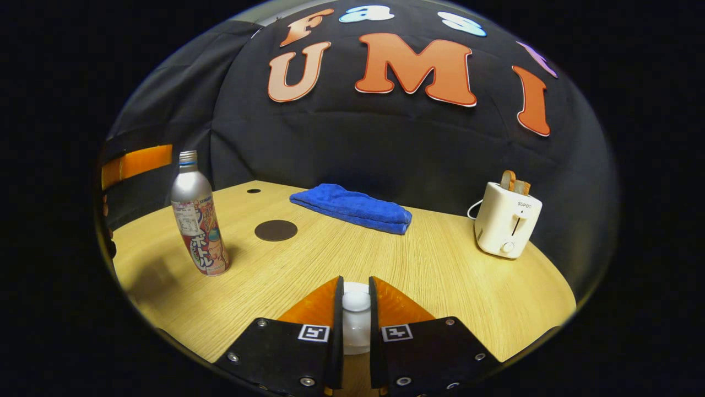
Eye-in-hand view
Which of point x=305, y=169 or the dark coaster at x=276, y=230 is the shorter distance from the camera? -> The dark coaster at x=276, y=230
Which of point x=317, y=279 or the teacup lid at x=356, y=302 is the shorter distance from the camera? -> The teacup lid at x=356, y=302
Which of point x=282, y=266 or point x=309, y=209 is the shorter distance from the camera? -> Point x=282, y=266
Which of point x=412, y=229 or point x=342, y=170 is the shorter distance from the camera? -> Point x=412, y=229
Report the depth value at point x=265, y=149. -> Approx. 727 millimetres
dist point x=309, y=209 to the teacup lid at x=356, y=302? -> Approx. 463 millimetres
Straight-line distance, point x=305, y=169 to the dark coaster at x=276, y=230? -> Approx. 400 millimetres
